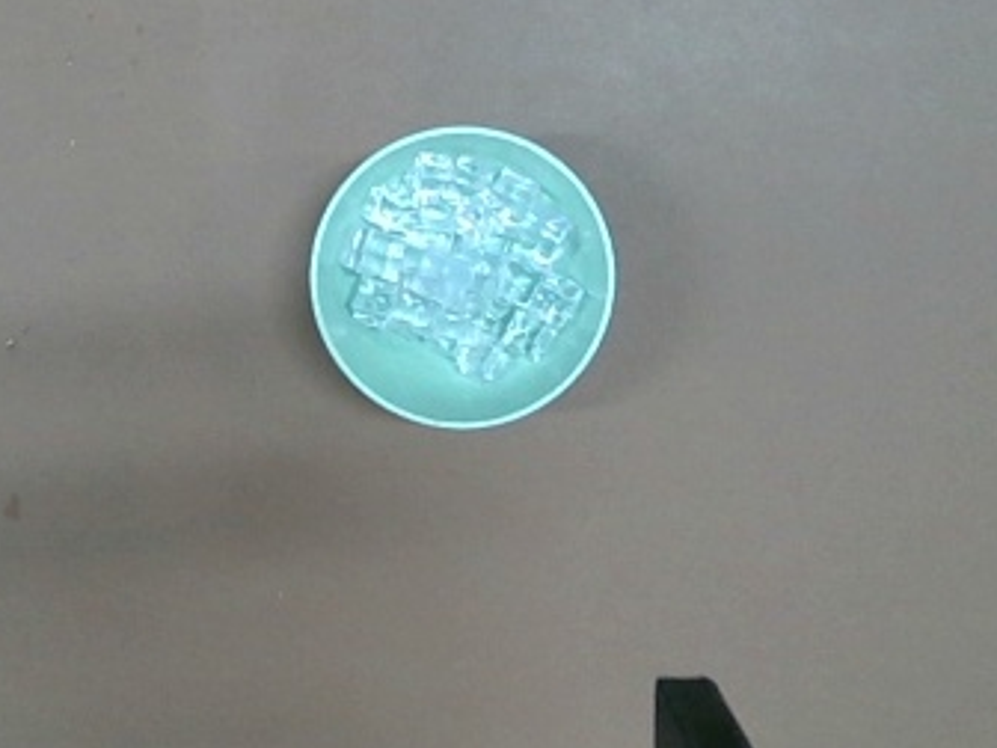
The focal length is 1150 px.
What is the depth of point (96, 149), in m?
0.563
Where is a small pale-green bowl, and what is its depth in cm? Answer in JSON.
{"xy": [330, 283], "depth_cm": 53.3}
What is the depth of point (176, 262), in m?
0.567
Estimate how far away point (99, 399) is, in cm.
57.9
